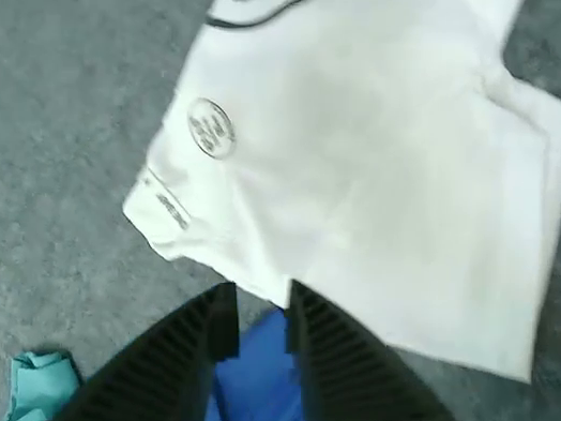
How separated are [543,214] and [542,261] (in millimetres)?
21

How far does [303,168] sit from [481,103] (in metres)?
0.09

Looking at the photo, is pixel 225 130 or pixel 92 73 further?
pixel 92 73

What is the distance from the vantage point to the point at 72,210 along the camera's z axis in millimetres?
318

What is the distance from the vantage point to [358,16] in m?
0.24

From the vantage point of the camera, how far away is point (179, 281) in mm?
287

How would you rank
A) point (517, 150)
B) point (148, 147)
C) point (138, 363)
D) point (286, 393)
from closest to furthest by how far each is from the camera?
point (138, 363) < point (517, 150) < point (286, 393) < point (148, 147)

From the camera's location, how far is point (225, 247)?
0.25 metres

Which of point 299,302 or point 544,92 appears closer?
point 299,302

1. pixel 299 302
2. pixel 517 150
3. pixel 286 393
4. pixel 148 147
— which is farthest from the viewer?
pixel 148 147

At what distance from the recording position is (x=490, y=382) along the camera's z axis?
0.23 metres

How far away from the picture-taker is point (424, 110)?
0.770ft

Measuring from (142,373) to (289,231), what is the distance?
0.15 meters

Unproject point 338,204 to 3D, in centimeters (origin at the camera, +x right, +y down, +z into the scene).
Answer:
(2.9, -0.3, 24.1)

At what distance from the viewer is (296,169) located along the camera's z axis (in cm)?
24.5

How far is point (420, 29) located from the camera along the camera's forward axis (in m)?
0.23

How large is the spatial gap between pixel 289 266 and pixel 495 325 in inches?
3.86

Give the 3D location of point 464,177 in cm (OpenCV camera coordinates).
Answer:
(8.5, -1.5, 22.9)

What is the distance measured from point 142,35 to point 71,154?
0.300 feet

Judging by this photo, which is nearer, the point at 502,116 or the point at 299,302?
the point at 299,302

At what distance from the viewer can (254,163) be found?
0.25 metres

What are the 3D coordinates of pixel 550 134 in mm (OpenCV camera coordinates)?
(120, -34, 220)

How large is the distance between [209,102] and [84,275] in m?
0.14
